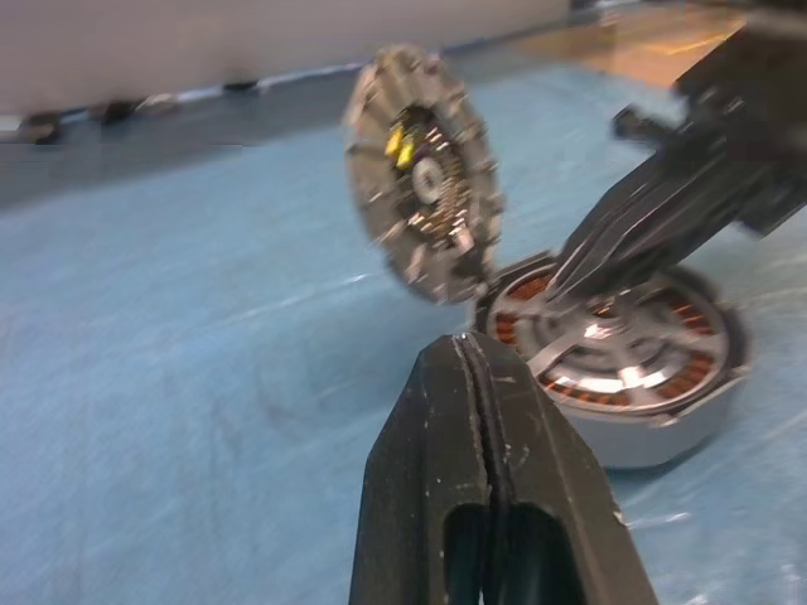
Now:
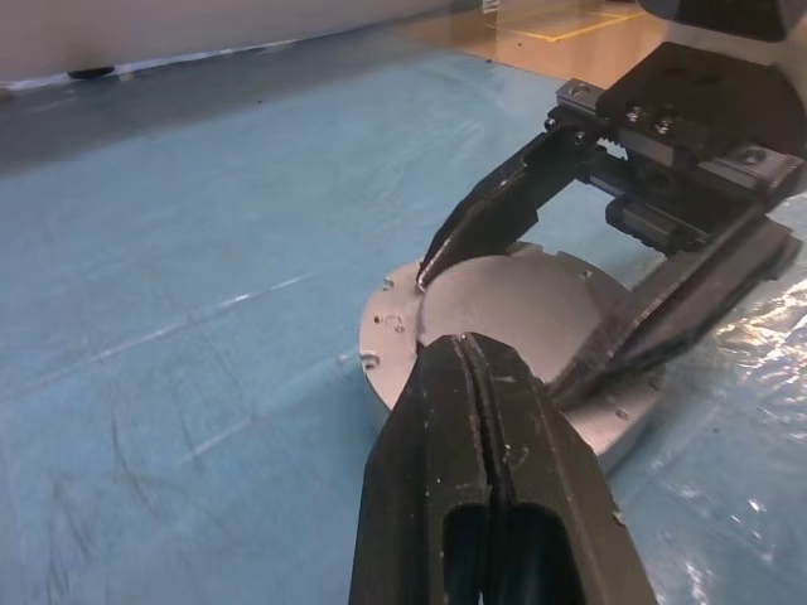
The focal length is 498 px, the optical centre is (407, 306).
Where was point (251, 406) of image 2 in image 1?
[367, 364]
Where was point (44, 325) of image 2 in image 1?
[204, 288]
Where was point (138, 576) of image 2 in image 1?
[275, 479]
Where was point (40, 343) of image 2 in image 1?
[201, 301]
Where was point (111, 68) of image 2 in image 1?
[256, 82]
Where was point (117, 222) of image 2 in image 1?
[260, 210]
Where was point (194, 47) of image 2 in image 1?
[326, 62]
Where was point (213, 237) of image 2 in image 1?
[339, 226]
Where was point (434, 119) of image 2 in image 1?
[544, 128]
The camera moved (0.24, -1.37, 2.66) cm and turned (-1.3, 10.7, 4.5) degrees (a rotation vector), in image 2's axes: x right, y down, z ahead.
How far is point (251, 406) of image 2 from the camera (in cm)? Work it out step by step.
In image 1: (367, 364)
Lens distortion: small
Without the rotation = (367, 364) rotated by (1.3, -10.7, -4.5) degrees = (276, 361)
Parallax in y = 361 - 406 = -45 px
Pixels from centre = 361 - 306 = 55 px
Depth = (focal length × move down - pixels from centre × move ahead) / parallax = (498 × (-1.37) - 55 × 2.66) / (-45) = (-682.26 - 146.3) / (-45) = -828.56 / (-45) = 18.4 cm
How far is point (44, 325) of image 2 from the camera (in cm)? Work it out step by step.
In image 1: (204, 288)
Lens distortion: too large to triangulate
Depth by eye ≈ 21.8 cm
